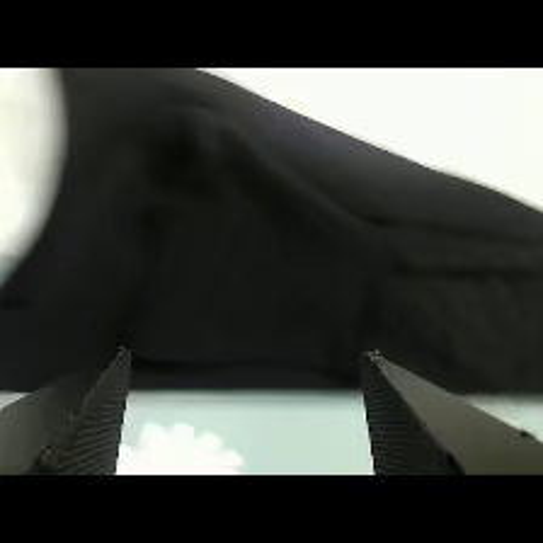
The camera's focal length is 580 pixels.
Q1. Along the viewing direction, how far away is pixel (x=37, y=250)? Answer in millimetres.
A1. 306

Q2. does the camera sit more than 570 millimetres from pixel (x=183, y=105)
A2. Nope.

Q3. Checking: how far is pixel (x=246, y=146) from my camera right now? Answer in millimetres.
A3. 371

Q4. Which one is closer up, pixel (x=323, y=270) or pixel (x=139, y=296)?
A4. pixel (x=139, y=296)

Q5. Report the depth value at pixel (x=248, y=190). Answer in millimetres.
A5. 372

Q6. I want to know how far pixel (x=209, y=119) is from the camera. Answer in millimetres.
A6. 358

Q7. What's the spatial distance between pixel (x=37, y=250) and pixel (x=183, y=105)? Answer in millimetres.
A7. 122

